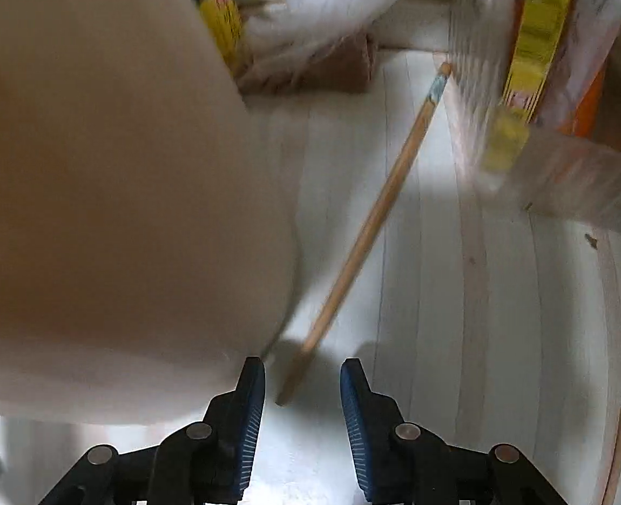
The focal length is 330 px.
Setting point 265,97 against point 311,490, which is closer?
point 311,490

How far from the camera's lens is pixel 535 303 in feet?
0.363

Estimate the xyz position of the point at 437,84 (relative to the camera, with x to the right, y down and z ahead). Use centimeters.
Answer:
(7.7, -10.5, 17.4)

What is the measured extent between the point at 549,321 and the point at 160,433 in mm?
172

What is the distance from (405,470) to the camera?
64mm

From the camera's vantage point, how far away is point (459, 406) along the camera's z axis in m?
0.102

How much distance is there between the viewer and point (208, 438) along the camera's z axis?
7.0 centimetres

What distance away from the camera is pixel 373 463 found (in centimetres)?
6.7

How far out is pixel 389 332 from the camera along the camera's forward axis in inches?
4.69

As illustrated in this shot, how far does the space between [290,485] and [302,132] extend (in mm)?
165

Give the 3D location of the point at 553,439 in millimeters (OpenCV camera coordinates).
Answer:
(96, 70, 87)

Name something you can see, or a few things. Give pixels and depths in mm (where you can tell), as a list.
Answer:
- cluttered packages [535, 40]
- single wooden chopstick [373, 224]: 139 mm

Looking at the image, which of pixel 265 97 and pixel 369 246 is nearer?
pixel 369 246

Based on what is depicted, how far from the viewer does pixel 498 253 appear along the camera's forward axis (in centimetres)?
12.4

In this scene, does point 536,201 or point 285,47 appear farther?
point 285,47

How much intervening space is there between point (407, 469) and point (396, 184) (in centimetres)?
11.7

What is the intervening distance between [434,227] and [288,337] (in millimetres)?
77

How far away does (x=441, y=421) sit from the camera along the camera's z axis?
101 mm
